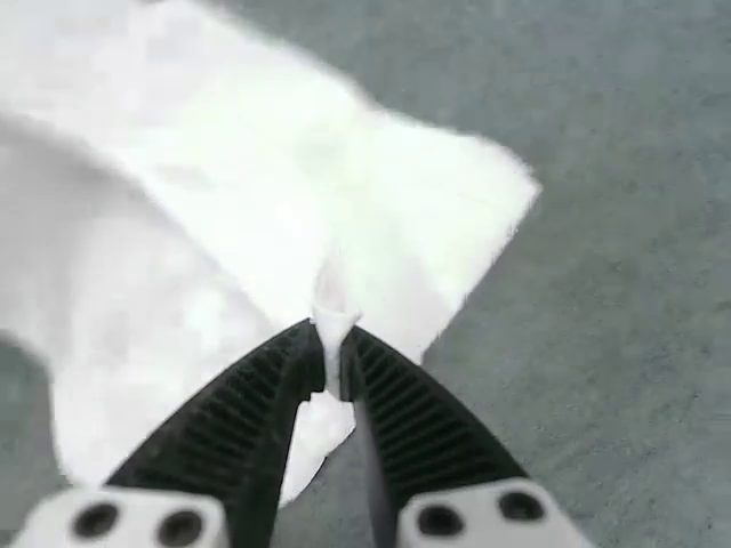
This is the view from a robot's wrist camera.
1. Camera distance of pixel (270, 187)? [mm] Digits only.
246
2. how far away is pixel (121, 280) from the camera in this shot
[mm] Digits only.
243
3. what depth is pixel (444, 349) at
[mm] Digits only.
273
